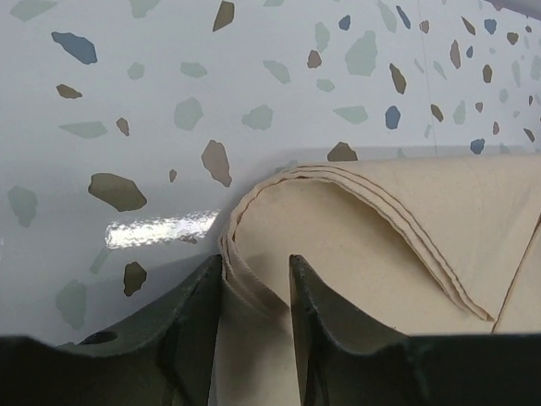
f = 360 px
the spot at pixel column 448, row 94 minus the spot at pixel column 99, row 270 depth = 11 cm
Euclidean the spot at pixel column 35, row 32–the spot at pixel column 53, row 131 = 4 cm
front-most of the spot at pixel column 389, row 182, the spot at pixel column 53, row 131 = The spot at pixel column 53, row 131
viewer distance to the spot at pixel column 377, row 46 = 21 cm
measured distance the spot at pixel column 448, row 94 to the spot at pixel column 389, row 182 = 12 cm
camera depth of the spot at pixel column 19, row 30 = 13 cm
